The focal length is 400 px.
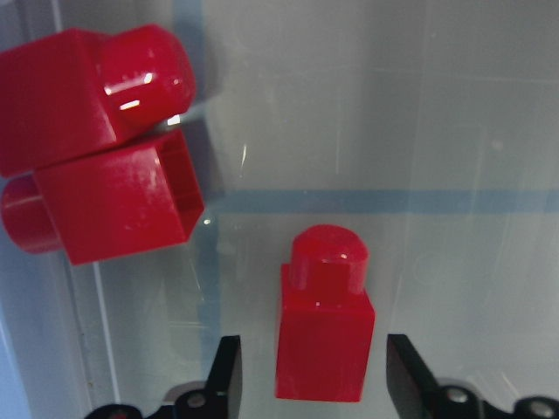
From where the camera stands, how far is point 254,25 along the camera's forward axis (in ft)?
0.43

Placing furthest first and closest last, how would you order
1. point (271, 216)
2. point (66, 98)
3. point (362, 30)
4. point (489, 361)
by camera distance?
1. point (489, 361)
2. point (271, 216)
3. point (362, 30)
4. point (66, 98)

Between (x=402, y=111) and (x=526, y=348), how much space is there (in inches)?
4.79

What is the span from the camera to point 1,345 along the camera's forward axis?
0.459 ft

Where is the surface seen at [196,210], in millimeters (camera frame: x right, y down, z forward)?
(-28, 0, 133)

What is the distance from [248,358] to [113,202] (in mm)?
98

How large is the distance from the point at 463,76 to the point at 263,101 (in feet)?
0.23

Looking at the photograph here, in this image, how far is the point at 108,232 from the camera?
0.11 m

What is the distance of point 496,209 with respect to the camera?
6.16 inches

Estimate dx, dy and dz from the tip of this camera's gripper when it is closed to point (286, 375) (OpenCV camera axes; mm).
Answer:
(-11, -4, -28)

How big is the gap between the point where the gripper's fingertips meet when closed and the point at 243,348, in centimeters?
3.2

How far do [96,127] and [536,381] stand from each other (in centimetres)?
20.8

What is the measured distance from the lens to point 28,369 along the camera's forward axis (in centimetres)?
15.0

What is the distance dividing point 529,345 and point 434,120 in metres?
0.11

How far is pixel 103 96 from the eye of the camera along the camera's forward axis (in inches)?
4.09

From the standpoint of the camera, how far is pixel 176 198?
117mm

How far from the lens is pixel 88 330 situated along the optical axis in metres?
0.17

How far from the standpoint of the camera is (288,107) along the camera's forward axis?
141 mm

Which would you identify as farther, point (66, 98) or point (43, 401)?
point (43, 401)

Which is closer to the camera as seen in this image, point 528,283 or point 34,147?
point 34,147

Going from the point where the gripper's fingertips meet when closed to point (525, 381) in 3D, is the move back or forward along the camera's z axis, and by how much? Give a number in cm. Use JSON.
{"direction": "forward", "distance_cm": 2.4}

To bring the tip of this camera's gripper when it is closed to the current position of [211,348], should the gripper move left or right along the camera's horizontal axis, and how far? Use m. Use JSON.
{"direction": "left", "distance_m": 0.042}

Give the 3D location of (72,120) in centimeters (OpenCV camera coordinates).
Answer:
(-5.4, -2.3, 10.4)

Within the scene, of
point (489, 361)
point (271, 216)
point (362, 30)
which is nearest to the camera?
point (362, 30)

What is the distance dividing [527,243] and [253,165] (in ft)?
0.37

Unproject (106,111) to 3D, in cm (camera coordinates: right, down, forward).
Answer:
(-4.5, -2.6, 10.4)

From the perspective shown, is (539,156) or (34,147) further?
(539,156)
